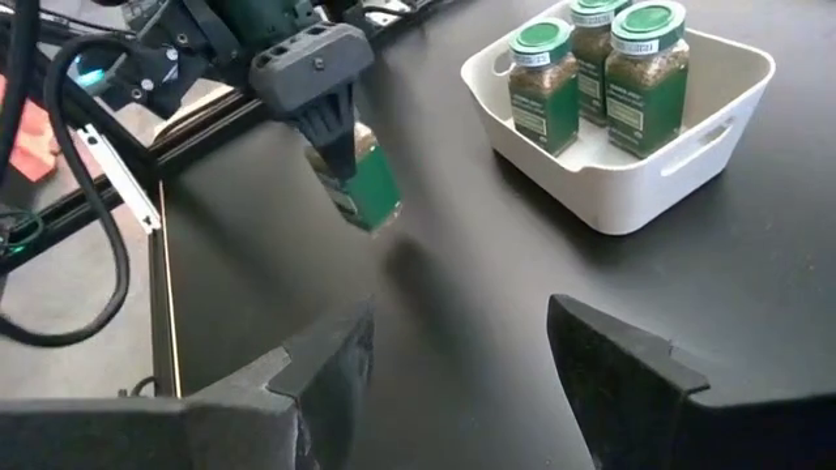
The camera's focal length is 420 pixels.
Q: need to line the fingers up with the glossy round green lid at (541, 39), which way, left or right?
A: It's right for the glossy round green lid at (541, 39).
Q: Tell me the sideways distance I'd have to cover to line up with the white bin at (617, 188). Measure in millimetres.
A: Estimate: 115 mm right.
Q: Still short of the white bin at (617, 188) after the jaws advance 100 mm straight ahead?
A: yes
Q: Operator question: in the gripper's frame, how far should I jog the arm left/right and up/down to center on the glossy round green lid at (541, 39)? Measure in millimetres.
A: To center the glossy round green lid at (541, 39) on the tool axis, the gripper moves 78 mm right and 83 mm up.
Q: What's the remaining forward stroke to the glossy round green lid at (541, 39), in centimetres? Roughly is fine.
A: 25 cm forward.
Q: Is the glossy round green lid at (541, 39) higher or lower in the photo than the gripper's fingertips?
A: In the photo, the glossy round green lid at (541, 39) appears higher than the gripper's fingertips.
